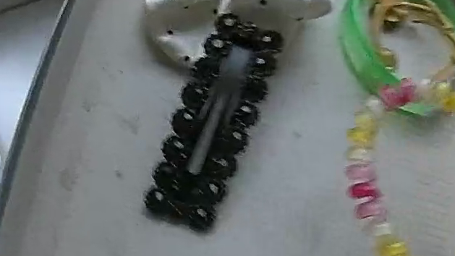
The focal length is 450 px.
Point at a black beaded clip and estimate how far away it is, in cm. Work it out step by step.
Location: (225, 86)
Edges: (177, 222), (249, 23)
Apparent size = √((249 - 177)² + (222 - 23)²) = 212 px
Actual size ≈ 8.1 cm
Distance = focal length × actual size / apparent size = 450 × 8.1 / 212 = 17.2 cm
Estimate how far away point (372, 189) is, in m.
0.13
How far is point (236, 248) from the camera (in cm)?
17.1
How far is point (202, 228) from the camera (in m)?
0.17
